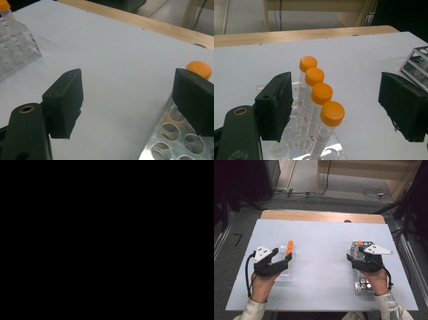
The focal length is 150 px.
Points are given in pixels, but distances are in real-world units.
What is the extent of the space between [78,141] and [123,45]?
0.235 m

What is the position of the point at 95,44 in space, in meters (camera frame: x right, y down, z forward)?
(-0.028, -0.088, 0.358)

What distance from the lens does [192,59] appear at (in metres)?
0.306

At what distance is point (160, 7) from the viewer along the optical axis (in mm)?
1980

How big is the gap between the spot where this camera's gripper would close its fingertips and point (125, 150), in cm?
12.6

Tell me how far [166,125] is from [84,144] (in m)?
0.122

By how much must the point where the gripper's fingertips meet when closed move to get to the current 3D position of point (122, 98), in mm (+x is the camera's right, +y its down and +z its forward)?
(10, 24, 142)

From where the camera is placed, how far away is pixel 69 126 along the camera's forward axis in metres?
0.080

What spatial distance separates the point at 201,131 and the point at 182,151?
0.067 m

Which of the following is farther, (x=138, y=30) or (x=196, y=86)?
(x=138, y=30)

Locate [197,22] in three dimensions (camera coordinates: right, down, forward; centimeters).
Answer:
(86.3, -55.6, 132.6)

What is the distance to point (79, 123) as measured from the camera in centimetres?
22.9

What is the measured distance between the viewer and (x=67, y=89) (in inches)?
3.12

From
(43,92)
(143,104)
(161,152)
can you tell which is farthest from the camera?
(43,92)

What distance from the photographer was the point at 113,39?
36.9 centimetres

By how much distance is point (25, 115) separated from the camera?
68 mm

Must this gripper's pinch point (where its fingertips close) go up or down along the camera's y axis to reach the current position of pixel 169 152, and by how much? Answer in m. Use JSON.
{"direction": "down", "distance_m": 0.058}

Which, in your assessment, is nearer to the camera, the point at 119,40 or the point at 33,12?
the point at 119,40

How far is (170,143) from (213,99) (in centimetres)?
8.4

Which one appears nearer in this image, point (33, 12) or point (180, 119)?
point (180, 119)

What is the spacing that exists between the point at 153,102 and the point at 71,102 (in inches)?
7.49

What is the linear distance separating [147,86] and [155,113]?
55mm

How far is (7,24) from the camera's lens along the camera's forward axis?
26.9cm

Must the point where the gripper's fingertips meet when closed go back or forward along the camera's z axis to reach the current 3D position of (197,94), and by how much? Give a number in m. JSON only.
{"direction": "back", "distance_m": 0.035}

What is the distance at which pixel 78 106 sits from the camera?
0.308 ft

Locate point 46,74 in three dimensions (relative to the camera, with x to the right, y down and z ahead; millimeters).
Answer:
(-121, -11, 301)

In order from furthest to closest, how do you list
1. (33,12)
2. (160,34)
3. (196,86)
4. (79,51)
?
(33,12)
(160,34)
(79,51)
(196,86)
